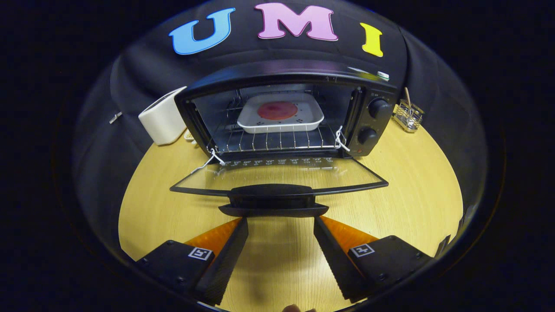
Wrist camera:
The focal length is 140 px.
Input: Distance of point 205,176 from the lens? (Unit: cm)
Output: 26.7 cm.
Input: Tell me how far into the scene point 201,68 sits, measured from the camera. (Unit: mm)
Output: 433 mm.
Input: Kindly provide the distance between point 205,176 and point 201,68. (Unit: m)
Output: 0.595 m.
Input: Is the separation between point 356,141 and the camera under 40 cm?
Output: Yes.
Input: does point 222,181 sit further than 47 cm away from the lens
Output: No.
